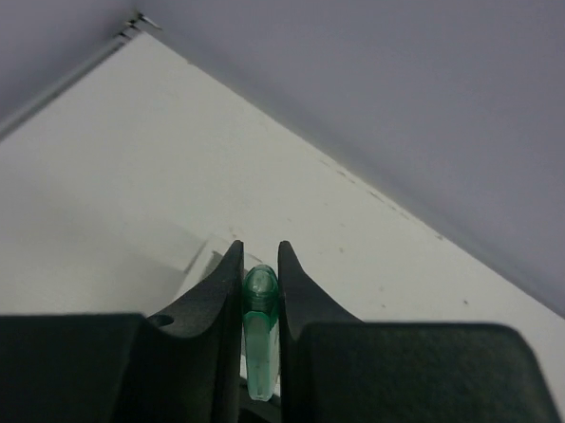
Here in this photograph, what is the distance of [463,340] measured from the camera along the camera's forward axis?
0.035m

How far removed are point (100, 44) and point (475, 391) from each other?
2.312 ft

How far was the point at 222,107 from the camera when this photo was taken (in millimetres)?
622

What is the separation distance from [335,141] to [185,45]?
0.319 m

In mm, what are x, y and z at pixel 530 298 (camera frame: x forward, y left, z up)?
(751, -505, -177)

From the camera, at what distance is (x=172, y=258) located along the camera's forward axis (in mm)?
474

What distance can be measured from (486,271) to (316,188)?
1.286 ft

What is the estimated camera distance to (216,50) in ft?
2.113

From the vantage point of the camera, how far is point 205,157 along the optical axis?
0.564 m

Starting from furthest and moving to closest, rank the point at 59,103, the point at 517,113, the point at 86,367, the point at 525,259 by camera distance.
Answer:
the point at 525,259, the point at 517,113, the point at 59,103, the point at 86,367

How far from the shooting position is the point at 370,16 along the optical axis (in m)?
0.509

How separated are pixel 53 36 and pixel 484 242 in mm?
822

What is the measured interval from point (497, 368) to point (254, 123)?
2.068 feet

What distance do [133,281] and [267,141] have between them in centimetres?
31.7

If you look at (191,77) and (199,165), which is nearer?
(199,165)

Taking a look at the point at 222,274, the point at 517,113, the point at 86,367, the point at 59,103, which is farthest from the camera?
the point at 517,113

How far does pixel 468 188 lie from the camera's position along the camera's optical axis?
26.14 inches

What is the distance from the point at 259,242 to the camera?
54.0 cm

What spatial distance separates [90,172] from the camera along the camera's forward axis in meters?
0.477

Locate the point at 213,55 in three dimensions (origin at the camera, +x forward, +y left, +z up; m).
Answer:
(0.651, 0.123, 0.277)

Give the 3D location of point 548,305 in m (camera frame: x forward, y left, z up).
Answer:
(0.780, -0.563, -0.200)

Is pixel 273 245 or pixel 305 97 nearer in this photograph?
pixel 273 245

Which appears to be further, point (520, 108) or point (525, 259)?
point (525, 259)
